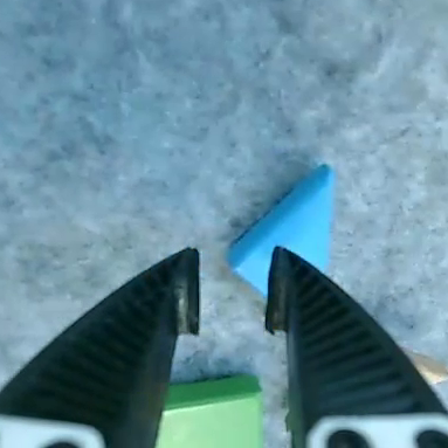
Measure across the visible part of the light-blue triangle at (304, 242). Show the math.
Actual size ≈ 2.1 cm
Edges: (271, 207), (327, 267)
Size in pixels = √((327 - 271)² + (267 - 207)²) = 82 px
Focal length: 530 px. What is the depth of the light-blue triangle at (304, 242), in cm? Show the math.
Depth = focal length × actual size / size in pixels = 530 × 2.1 / 82 = 13.6 cm
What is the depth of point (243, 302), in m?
0.14
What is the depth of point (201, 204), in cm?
13.1
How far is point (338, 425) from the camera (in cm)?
7.5
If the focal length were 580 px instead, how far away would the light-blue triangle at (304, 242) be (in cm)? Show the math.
Depth = focal length × actual size / size in pixels = 580 × 2.1 / 82 = 14.9 cm
